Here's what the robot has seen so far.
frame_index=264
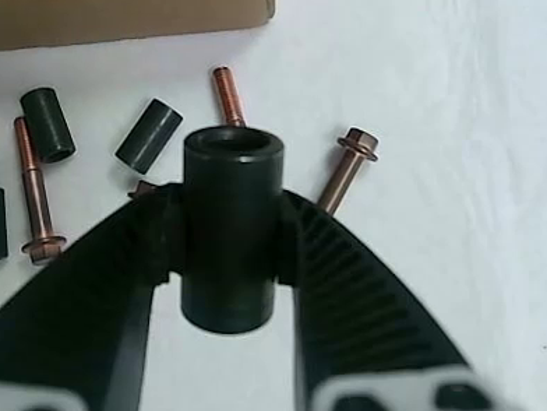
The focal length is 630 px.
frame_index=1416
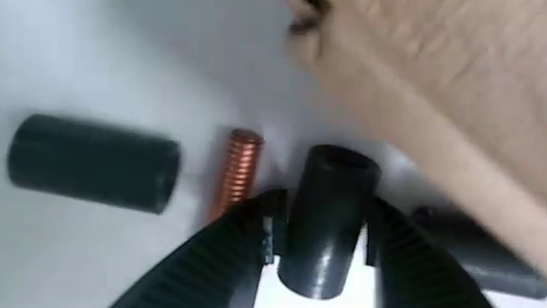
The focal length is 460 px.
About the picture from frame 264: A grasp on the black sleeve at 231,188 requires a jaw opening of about 20mm.
